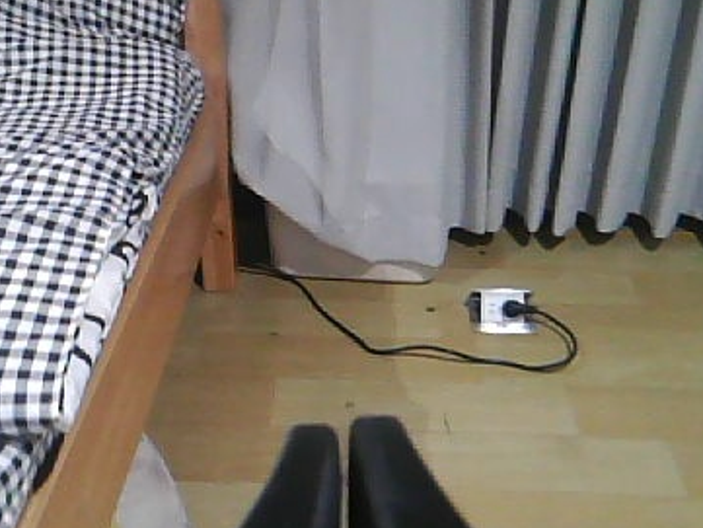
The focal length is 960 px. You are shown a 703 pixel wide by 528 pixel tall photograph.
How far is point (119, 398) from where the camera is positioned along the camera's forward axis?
106.1 cm

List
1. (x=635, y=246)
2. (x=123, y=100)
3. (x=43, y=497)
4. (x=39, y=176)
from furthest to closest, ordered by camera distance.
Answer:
(x=635, y=246)
(x=123, y=100)
(x=39, y=176)
(x=43, y=497)

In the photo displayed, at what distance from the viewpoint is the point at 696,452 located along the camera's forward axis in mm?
1499

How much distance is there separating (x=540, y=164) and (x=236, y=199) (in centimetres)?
60.7

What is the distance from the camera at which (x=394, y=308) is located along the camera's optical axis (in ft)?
5.984

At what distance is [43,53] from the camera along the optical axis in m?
1.379

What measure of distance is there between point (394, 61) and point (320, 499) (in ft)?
5.390

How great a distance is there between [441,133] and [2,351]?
3.587 feet

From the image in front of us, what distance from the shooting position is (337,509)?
0.316 feet

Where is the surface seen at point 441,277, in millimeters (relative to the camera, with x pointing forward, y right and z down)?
(1918, 179, 27)

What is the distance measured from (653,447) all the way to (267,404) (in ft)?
1.993

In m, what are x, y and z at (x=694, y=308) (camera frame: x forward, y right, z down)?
(1.839, 0.647, 0.084)

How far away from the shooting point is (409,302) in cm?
183.8

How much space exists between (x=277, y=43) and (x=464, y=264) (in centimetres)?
59.6

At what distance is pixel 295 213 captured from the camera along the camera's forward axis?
1741 millimetres

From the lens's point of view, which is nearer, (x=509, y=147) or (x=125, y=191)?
(x=125, y=191)

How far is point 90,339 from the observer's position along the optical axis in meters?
0.905

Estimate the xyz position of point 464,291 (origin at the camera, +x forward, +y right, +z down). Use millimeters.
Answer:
(1876, 220, 53)

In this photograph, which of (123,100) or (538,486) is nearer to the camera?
(123,100)

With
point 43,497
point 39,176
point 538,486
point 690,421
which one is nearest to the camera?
point 43,497

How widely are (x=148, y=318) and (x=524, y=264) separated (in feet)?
3.271

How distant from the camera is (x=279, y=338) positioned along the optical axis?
68.30 inches

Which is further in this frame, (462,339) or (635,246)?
(635,246)
